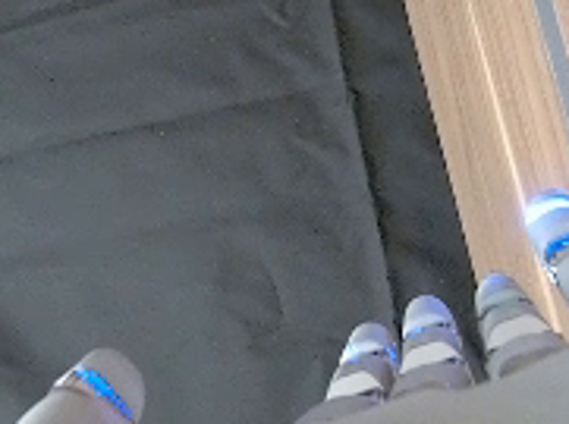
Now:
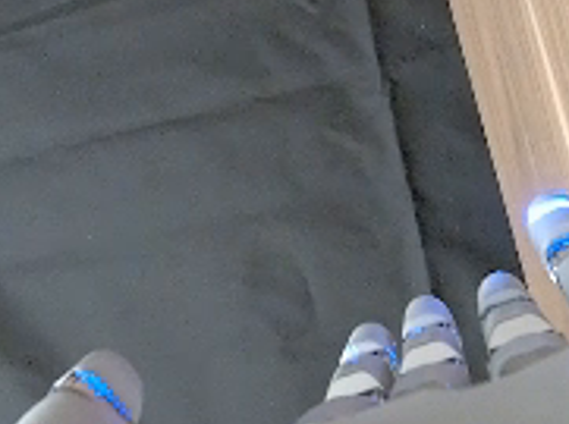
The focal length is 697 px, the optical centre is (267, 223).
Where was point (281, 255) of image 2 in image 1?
[249, 256]
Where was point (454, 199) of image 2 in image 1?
[413, 205]
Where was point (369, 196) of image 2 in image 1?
[333, 201]
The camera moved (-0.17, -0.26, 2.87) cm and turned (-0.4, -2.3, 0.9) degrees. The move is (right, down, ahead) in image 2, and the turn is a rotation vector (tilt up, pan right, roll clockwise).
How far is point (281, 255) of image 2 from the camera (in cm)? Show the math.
Match in image 1: (249, 256)
Lens distortion: small
Without the rotation = (249, 256) rotated by (0.4, 2.3, -0.9) degrees = (277, 251)
Parallax in x = 277 - 281 = -4 px, too small to triangulate
Depth by eye ≈ 57.9 cm
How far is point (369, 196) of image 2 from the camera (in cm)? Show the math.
Match in image 1: (333, 201)
Lens distortion: small
Without the rotation = (333, 201) rotated by (0.4, 2.3, -0.9) degrees = (361, 195)
Parallax in x = 361 - 369 = -8 px, too small to triangulate
Depth by eye ≈ 56.5 cm
